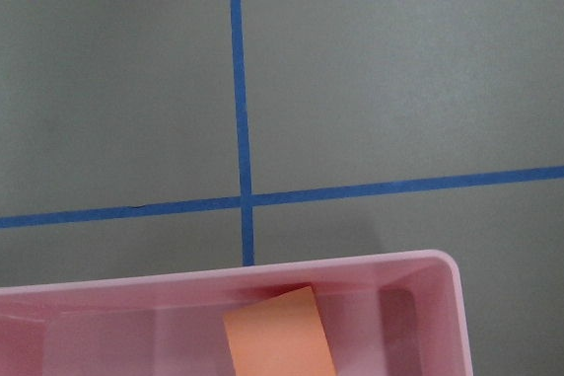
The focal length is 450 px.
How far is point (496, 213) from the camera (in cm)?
36.1
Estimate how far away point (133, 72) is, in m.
0.422
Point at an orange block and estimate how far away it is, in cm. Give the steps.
Location: (278, 344)
Edges: (233, 358), (324, 332)
Size in the image = √((324 − 233)² + (358 − 332)²) = 95 px
True size ≈ 6.2 cm
Distance = focal length × true size ÷ size in the image = 450 × 6.2 ÷ 95 = 29.4 cm
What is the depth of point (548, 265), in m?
0.349
